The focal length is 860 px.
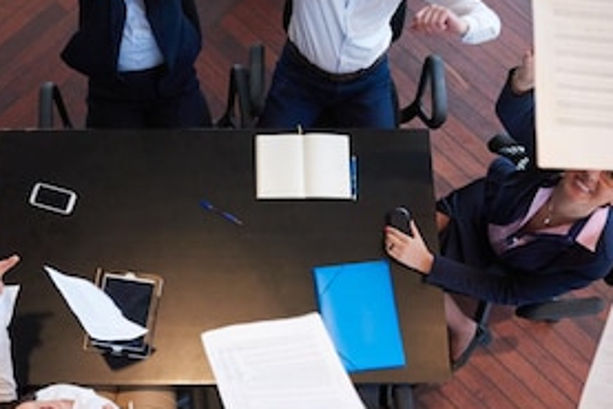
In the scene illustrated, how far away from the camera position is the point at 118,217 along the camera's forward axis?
2.20m

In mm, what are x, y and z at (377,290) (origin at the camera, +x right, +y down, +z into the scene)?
(173, 214, 2198)

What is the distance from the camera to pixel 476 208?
2.57m

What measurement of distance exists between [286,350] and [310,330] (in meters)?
0.08

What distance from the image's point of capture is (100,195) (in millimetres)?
2216

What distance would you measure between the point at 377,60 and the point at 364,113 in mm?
180

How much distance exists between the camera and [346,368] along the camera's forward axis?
6.97 ft

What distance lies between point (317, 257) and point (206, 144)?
0.43 meters

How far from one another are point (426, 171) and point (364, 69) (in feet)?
1.85

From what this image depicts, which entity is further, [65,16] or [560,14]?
[65,16]

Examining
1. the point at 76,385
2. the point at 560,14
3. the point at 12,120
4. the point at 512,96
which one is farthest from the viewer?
the point at 12,120

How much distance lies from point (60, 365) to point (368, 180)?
3.04 feet

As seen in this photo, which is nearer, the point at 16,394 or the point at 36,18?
the point at 16,394

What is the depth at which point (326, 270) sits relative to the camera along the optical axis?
2194mm

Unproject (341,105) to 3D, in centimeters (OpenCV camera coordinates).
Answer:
(11, -33, 286)

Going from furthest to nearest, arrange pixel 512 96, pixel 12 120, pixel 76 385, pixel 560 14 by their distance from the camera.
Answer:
pixel 12 120
pixel 512 96
pixel 76 385
pixel 560 14

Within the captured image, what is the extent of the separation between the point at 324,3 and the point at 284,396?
3.95 ft

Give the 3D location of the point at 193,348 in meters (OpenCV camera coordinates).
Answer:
(-0.28, 0.35, 2.10)

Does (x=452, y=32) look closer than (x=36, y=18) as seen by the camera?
Yes

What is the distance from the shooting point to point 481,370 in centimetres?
316

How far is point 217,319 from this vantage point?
213cm

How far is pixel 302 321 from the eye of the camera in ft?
7.01

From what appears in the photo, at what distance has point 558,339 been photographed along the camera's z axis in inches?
128
